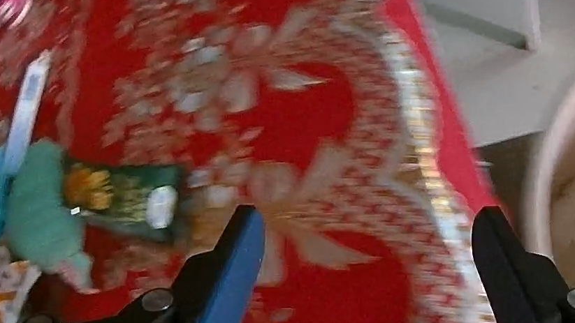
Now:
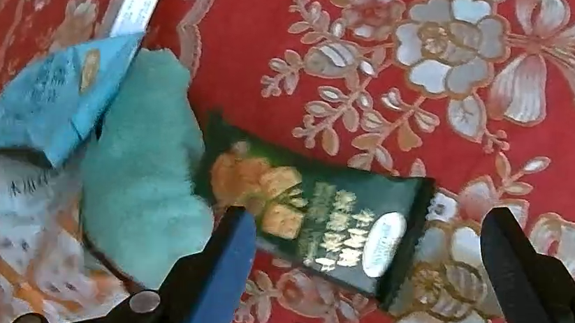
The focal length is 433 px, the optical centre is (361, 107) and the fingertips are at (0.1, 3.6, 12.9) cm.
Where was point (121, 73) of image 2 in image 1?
[22, 161]
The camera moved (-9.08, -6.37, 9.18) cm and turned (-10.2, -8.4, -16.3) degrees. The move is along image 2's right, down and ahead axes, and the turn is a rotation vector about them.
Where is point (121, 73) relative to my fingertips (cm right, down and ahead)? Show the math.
In image 1: (22, 161)
Lens distortion: too large to triangulate
Estimated depth ≈ 18.6 cm
Right of the camera ≈ -11.6 cm
Down from the camera ≈ -1.6 cm
From the fingertips = (right, down, depth) - fingertips = (-11.6, -1.6, 18.6) - (0.1, 3.6, 12.9) = (-11.7, -5.2, 5.7) cm
Between the fingers? no
